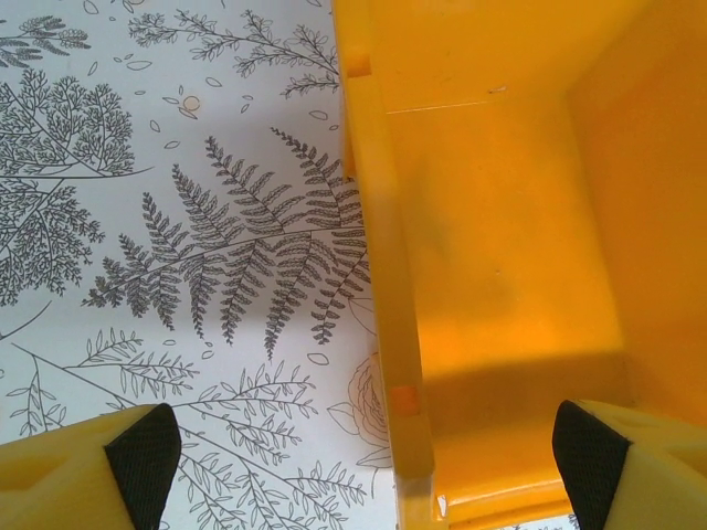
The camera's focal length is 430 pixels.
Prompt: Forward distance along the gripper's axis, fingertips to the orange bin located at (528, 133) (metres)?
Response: 0.136 m

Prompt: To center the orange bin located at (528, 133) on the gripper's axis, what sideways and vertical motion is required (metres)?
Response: Right by 0.077 m and up by 0.041 m

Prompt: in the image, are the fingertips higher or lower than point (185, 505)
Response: Higher

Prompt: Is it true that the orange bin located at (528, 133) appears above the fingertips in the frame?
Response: Yes

